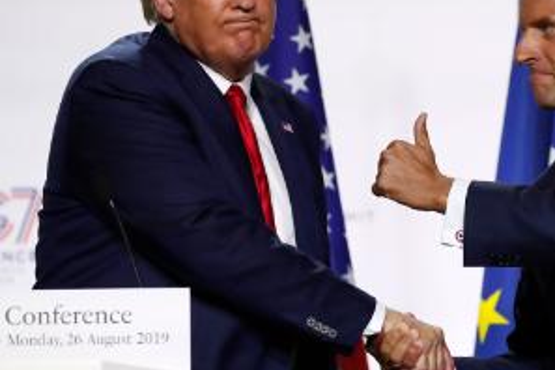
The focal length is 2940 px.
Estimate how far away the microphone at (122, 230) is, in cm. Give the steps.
Edge pixels: (98, 175), (142, 286)
Real size across the view: about 23.5 cm
Size in pixels = sqrt((142 - 98)^2 + (286 - 175)^2) = 119 px
Depth = focal length * real size / size in pixels = 2940 * 23.5 / 119 = 580.6 cm
